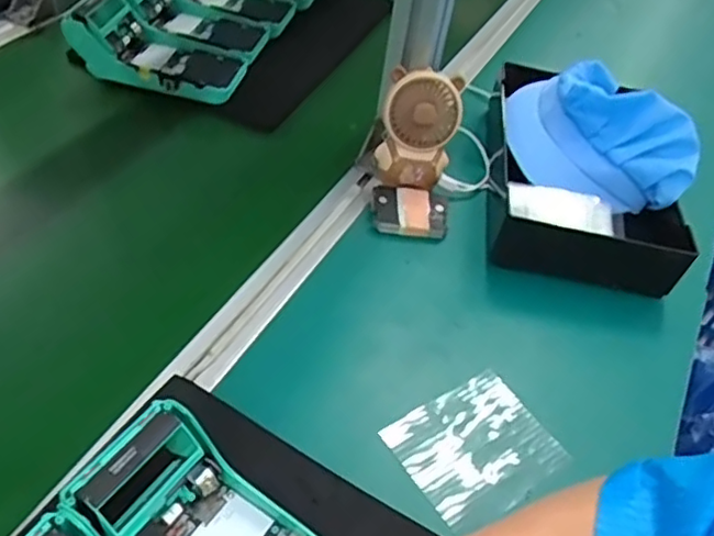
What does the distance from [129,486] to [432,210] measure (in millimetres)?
362

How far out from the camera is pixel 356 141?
0.70m

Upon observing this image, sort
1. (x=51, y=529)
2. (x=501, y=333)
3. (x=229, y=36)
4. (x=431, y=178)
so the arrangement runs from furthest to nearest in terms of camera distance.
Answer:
(x=229, y=36) → (x=431, y=178) → (x=501, y=333) → (x=51, y=529)

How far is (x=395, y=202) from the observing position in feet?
1.98

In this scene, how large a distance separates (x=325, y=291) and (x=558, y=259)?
197 mm

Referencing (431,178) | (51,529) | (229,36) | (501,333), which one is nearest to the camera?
(51,529)

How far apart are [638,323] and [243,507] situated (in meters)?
0.37

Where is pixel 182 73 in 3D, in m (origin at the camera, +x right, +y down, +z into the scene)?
(-0.176, -0.198, 0.689)

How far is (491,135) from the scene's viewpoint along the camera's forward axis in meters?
0.69

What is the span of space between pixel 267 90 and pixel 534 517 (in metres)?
0.49

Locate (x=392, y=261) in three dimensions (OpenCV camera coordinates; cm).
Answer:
(3.0, -0.5, 57.9)

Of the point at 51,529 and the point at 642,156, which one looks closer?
the point at 51,529

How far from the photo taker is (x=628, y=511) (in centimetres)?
33.5

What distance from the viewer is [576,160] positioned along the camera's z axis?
2.088 ft

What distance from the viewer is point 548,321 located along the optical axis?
56.3cm

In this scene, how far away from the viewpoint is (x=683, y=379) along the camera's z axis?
0.56 meters

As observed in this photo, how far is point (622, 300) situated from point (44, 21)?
0.67m

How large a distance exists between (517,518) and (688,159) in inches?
15.67

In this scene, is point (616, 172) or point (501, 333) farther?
point (616, 172)

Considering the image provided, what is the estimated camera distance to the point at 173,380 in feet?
1.51

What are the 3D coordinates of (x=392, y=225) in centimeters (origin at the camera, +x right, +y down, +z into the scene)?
(3.1, -3.7, 59.4)

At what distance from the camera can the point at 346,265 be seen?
56.0cm

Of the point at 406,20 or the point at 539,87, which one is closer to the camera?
the point at 406,20
